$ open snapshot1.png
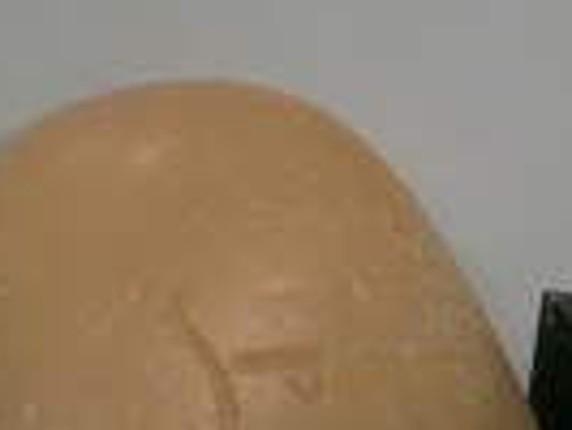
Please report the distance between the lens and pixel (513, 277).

The picture puts pixel (513, 277) at a depth of 12.6cm.

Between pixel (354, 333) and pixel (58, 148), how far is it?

The distance from pixel (58, 148) to pixel (354, 333) is 3.3cm.

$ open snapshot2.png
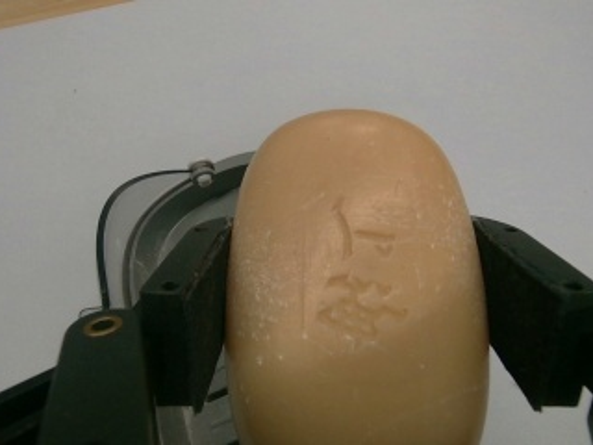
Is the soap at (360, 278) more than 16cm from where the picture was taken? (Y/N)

N

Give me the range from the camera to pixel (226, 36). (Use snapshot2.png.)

Pixel (226, 36) has a depth from the camera of 27.2cm.

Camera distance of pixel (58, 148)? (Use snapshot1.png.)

The picture puts pixel (58, 148) at a depth of 8.8cm.

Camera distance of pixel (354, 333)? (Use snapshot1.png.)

The depth at pixel (354, 333) is 7.9cm.

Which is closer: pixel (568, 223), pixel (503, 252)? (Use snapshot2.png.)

When pixel (568, 223) and pixel (503, 252) are compared by distance to the camera, the closer is pixel (503, 252).

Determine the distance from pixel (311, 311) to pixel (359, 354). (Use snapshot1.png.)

Pixel (311, 311) and pixel (359, 354) are 0.5cm apart.

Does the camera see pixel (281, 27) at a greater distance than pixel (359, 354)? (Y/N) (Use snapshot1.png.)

Y

